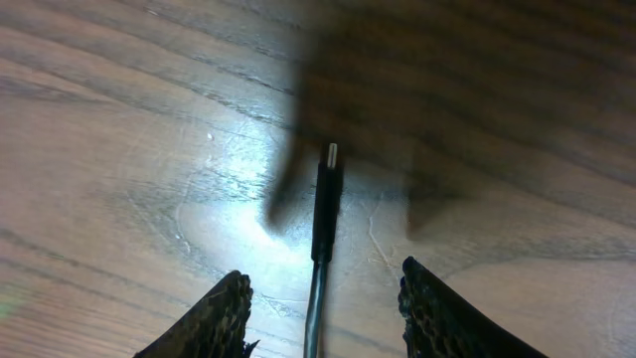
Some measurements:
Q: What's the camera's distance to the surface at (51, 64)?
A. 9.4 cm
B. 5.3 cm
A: A
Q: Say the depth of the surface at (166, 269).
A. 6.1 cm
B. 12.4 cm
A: B
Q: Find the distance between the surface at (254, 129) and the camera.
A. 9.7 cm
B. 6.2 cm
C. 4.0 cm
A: A
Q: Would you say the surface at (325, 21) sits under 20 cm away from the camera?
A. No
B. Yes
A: B
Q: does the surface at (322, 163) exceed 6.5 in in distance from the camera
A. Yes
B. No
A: B
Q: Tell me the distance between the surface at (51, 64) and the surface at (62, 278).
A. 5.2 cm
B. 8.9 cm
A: B
